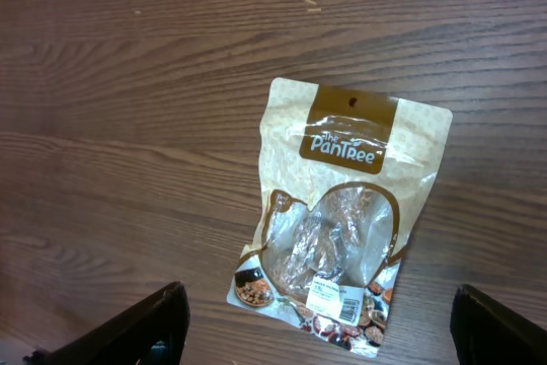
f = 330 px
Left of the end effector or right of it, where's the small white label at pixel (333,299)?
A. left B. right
B
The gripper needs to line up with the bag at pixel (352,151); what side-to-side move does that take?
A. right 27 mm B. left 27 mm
A
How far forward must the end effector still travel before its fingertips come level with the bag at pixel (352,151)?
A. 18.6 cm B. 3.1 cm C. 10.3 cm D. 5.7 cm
A
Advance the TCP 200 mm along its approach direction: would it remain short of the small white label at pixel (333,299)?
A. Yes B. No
B
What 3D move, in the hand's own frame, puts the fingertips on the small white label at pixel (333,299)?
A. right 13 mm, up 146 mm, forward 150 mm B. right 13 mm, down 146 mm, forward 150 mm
B
